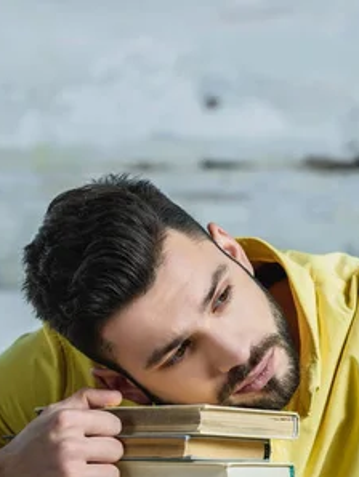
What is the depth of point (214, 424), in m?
1.270
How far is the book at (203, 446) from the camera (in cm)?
127.5
